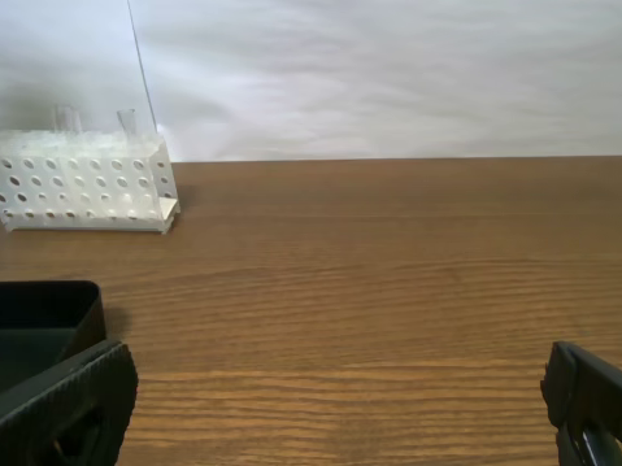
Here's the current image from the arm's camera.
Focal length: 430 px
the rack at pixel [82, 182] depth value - 43.5 cm
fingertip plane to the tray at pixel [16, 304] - 18.6 cm
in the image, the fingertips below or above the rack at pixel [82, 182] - below
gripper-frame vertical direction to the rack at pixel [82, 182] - down
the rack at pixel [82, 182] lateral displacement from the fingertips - left 27.0 cm
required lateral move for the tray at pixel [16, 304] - left
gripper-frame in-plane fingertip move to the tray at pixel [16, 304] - left 25.5 cm, down 12.9 cm
